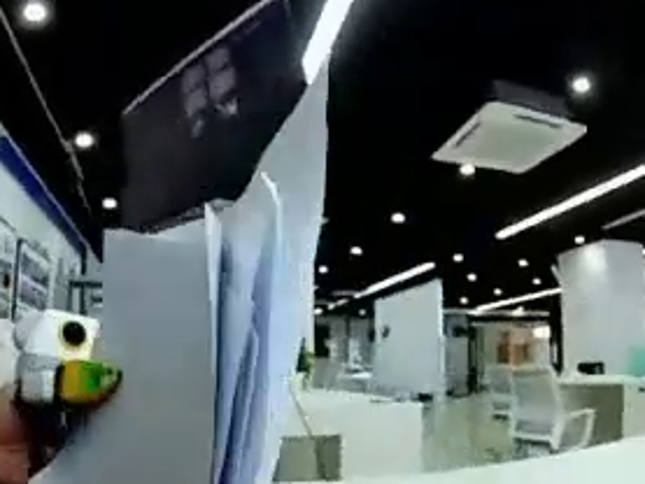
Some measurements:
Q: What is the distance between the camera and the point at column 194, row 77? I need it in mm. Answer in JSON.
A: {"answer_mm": 1016}
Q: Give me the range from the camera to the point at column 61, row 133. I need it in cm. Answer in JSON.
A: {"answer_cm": 361.9}
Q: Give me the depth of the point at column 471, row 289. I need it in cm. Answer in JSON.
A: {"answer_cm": 579.3}
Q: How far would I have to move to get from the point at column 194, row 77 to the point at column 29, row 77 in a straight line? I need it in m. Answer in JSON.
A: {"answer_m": 2.513}
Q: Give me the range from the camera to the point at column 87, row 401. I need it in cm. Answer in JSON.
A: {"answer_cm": 26.1}
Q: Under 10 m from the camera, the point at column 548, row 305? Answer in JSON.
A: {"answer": true}
